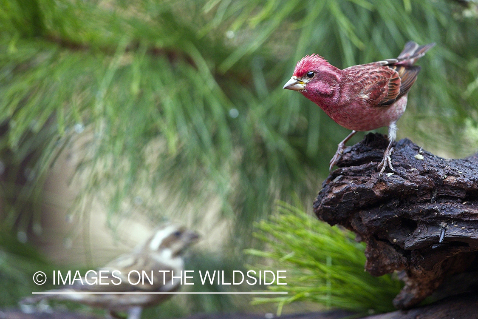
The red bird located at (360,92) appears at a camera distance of 54.6 cm.
